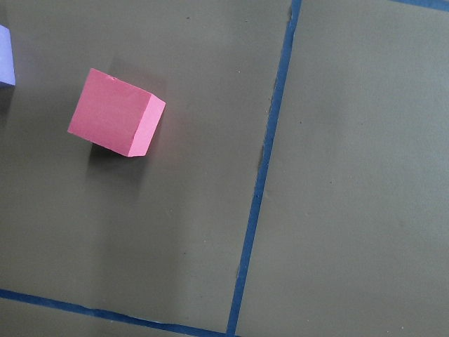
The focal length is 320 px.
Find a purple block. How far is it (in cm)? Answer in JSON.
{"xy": [7, 66], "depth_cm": 33.9}
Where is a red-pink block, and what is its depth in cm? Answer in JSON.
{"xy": [117, 115], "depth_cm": 29.0}
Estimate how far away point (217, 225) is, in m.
0.36
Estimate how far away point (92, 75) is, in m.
0.29
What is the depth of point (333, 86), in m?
0.34
